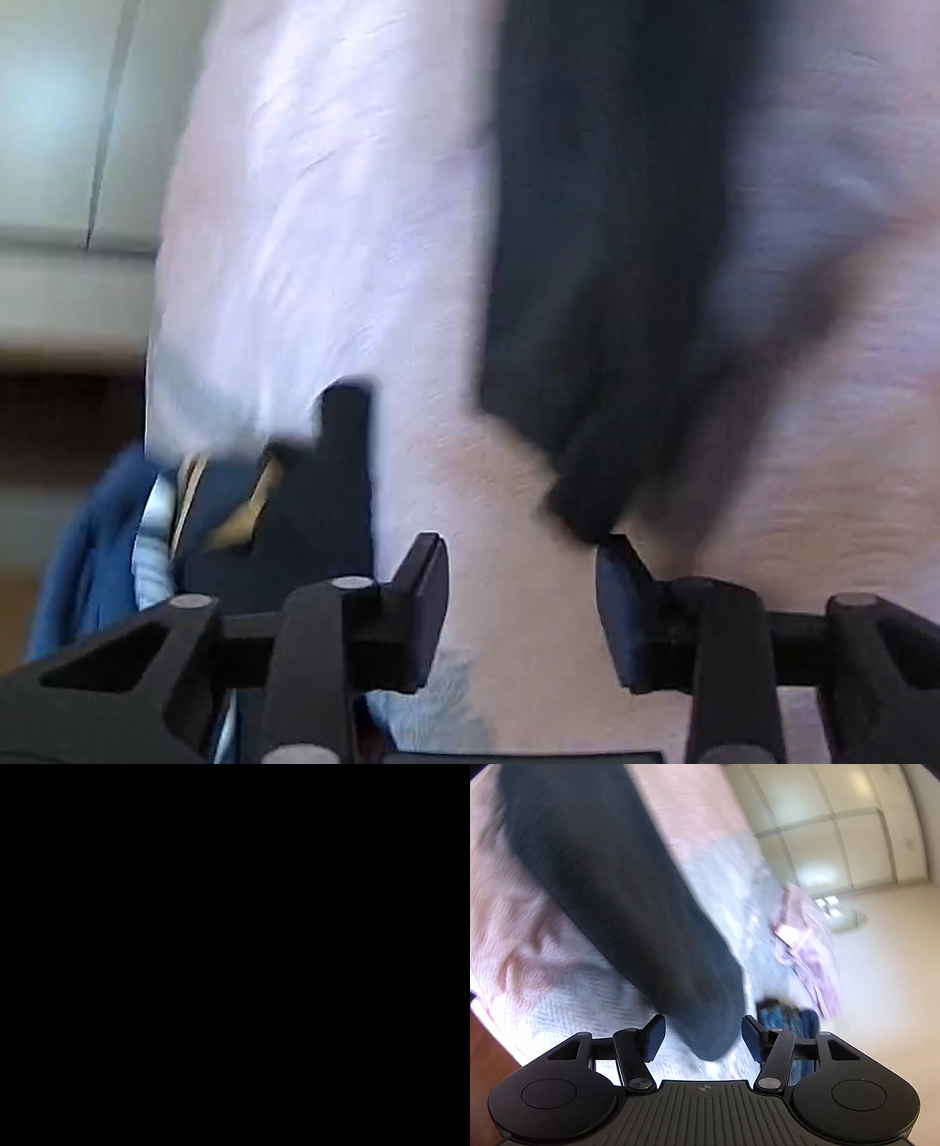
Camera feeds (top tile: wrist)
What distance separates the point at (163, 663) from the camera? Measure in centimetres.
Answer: 7.8 cm
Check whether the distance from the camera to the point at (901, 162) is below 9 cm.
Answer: no
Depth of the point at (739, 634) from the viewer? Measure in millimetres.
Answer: 87 mm
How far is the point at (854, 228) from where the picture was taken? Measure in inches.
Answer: 5.9 in
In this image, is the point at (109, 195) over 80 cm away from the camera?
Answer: yes
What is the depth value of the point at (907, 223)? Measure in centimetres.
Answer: 13.9 cm
